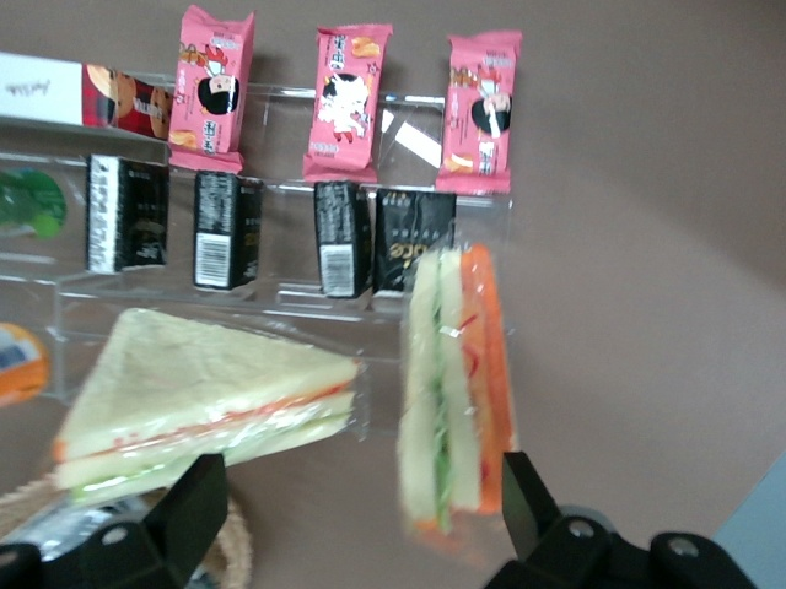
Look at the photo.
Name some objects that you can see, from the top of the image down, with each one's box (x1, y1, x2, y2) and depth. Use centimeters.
1. pink snack packet: [168, 5, 255, 173], 35.4 cm
2. pink snack packet: [303, 25, 393, 183], 35.0 cm
3. pink snack packet: [436, 31, 522, 194], 34.6 cm
4. red cookie box: [0, 52, 172, 140], 31.7 cm
5. clear acrylic display rack: [0, 85, 512, 402], 43.8 cm
6. black snack box: [86, 155, 169, 274], 29.8 cm
7. green candy package: [0, 168, 66, 238], 32.1 cm
8. black snack box: [194, 171, 264, 290], 29.1 cm
9. black snack box: [314, 182, 372, 298], 28.8 cm
10. black snack box: [373, 188, 457, 292], 31.1 cm
11. wrapped triangle sandwich: [398, 244, 518, 534], 21.3 cm
12. wrapped triangle sandwich: [54, 309, 359, 503], 22.3 cm
13. orange round package: [0, 323, 50, 407], 28.4 cm
14. woven basket: [0, 475, 252, 589], 42.6 cm

